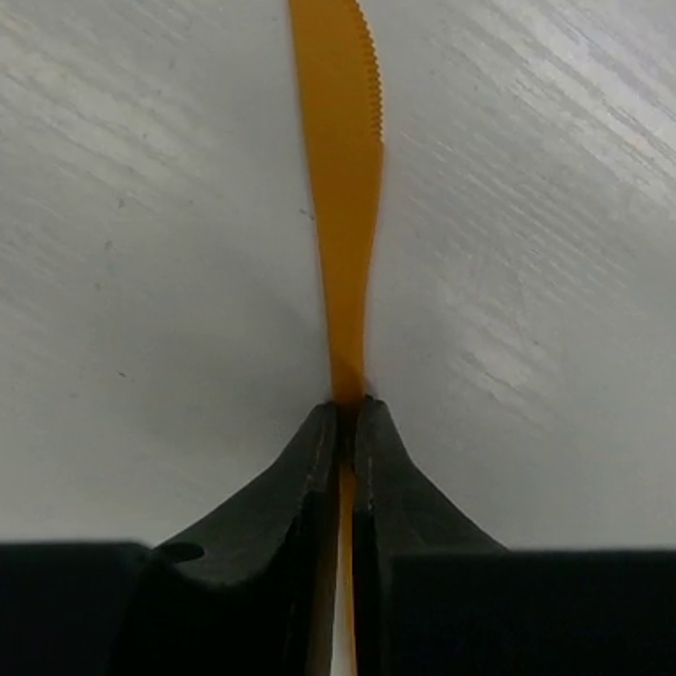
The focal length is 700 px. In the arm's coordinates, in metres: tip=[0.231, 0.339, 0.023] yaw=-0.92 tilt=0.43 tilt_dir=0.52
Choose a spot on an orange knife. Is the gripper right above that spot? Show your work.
Orange knife: pixel (331, 163)
Spot straight below the gripper: (352, 413)
Gap right in the image ≈ -0.002 m
Gap up in the image ≈ 0.055 m
Image right, in the arm's axes = (cos(yaw), sin(yaw)) = (cos(-0.92), sin(-0.92)) = (0.606, -0.796)
Image up, in the arm's axes = (-sin(yaw), cos(yaw)) = (0.796, 0.606)
Move = gap right × image right + gap up × image up = -0.002 × (0.606, -0.796) + 0.055 × (0.796, 0.606) = (0.043, 0.035) m
Goal = tip + move = (0.231, 0.339) + (0.043, 0.035) = (0.274, 0.374) m
Distance to move = √(0.043² + 0.035²) = 0.055 m
Lined up (within 0.02 m)? 0.055 ≥ 0.02, so no
